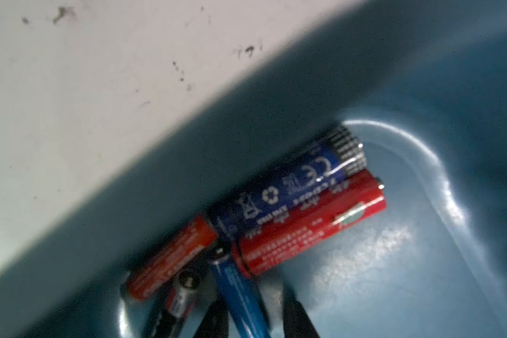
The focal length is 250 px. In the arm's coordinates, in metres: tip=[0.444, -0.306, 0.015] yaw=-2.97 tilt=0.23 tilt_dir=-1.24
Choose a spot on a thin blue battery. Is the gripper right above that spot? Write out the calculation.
Thin blue battery: at (235, 287)
Going straight down, the gripper lands at: (259, 313)
Error right in the image ≈ -0.008 m
Error up in the image ≈ 0.017 m
Image right, in the arm's axes = (cos(yaw), sin(yaw)) = (cos(-2.97), sin(-2.97)) = (-0.985, -0.171)
Image up, in the arm's axes = (-sin(yaw), cos(yaw)) = (0.171, -0.985)
Move = error right * image right + error up * image up = -0.008 * (-0.985, -0.171) + 0.017 * (0.171, -0.985) = (0.011, -0.015) m
Goal = tip + move = (0.444, -0.306) + (0.011, -0.015) = (0.455, -0.321) m
Distance to move = sqrt(0.011^2 + (-0.015)^2) = 0.019 m
Lined up (within 0.02 m)? 0.019 < 0.02, so yes
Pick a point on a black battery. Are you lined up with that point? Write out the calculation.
Black battery: at (180, 301)
Going straight down, the gripper lands at: (259, 313)
Error right in the image ≈ -0.028 m
Error up in the image ≈ 0.010 m
Image right, in the arm's axes = (cos(yaw), sin(yaw)) = (cos(-2.97), sin(-2.97)) = (-0.985, -0.171)
Image up, in the arm's axes = (-sin(yaw), cos(yaw)) = (0.171, -0.985)
Move = error right * image right + error up * image up = -0.028 * (-0.985, -0.171) + 0.010 * (0.171, -0.985) = (0.029, -0.005) m
Goal = tip + move = (0.444, -0.306) + (0.029, -0.005) = (0.473, -0.311) m
Distance to move = sqrt(0.029^2 + (-0.005)^2) = 0.029 m
Lined up (within 0.02 m)? 0.029 >= 0.02, so no
